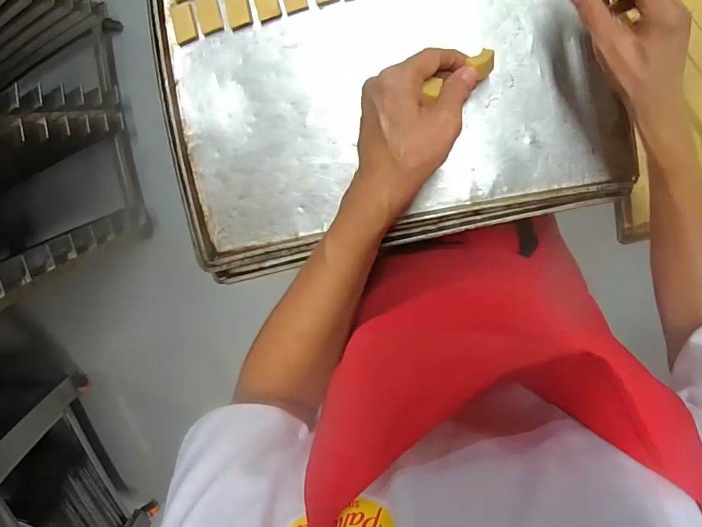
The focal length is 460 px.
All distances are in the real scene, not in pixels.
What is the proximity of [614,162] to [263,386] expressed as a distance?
1.300 ft

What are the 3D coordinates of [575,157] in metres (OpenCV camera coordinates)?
(0.218, -0.106, 0.403)

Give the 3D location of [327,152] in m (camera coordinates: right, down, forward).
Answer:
(-0.025, -0.108, 0.438)

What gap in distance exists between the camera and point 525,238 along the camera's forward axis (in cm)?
56.7

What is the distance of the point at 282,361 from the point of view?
36.4cm

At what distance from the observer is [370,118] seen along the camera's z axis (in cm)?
33.0

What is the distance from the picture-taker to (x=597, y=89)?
15.03 inches

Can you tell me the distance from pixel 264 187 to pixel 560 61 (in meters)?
0.317

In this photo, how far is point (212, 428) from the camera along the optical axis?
0.298m

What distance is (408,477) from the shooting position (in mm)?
204

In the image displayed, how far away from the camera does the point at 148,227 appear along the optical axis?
130.8cm

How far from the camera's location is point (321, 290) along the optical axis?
350mm

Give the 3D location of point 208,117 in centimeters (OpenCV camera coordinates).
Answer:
(-14.5, -14.3, 42.4)

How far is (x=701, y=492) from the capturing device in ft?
0.528
